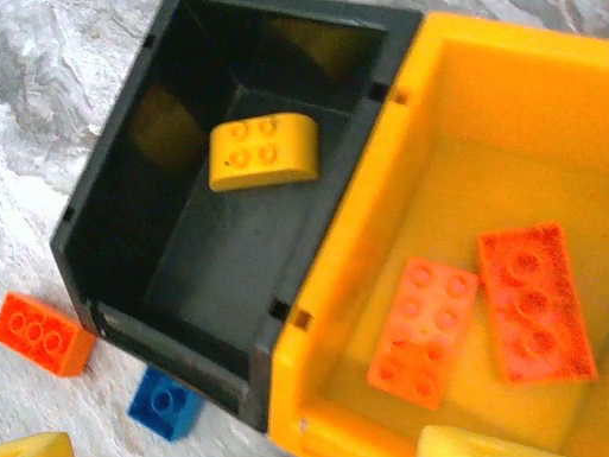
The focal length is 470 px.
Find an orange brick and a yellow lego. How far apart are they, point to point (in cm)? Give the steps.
Orange brick: at (33, 329), depth ≈ 28.8 cm
Yellow lego: at (268, 150), depth ≈ 24.6 cm
Difference across the image ≈ 17.5 cm
Depth difference = 28.8 - 24.6 = 4.2 cm
Straight-line distance = √(difference across the image² + depth difference²) = √(17.5² + 4.2²) = 18.0 cm
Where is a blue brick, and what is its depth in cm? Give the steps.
Location: (165, 406)
Opposite edges: (138, 390), (194, 424)
Size in the image = √((194 - 138)² + (424 - 390)²) = 66 px
Physical size ≈ 3.5 cm
Depth = focal length · physical size / size in the image = 470 · 3.5 / 66 = 24.9 cm
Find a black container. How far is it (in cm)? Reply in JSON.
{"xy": [182, 272], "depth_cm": 27.5}
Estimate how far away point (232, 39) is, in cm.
23.3
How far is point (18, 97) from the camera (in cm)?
35.7
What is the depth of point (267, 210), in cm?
26.2
